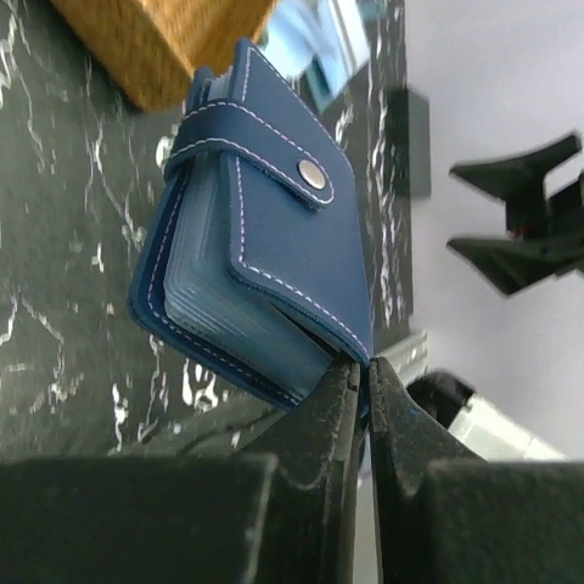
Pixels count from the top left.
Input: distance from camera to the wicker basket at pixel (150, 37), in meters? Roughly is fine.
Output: 0.30 m
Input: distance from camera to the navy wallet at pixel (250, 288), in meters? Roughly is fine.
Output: 0.11 m
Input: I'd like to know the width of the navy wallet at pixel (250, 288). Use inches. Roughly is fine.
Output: 2 in
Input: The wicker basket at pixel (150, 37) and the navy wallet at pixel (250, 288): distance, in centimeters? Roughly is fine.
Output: 27 cm
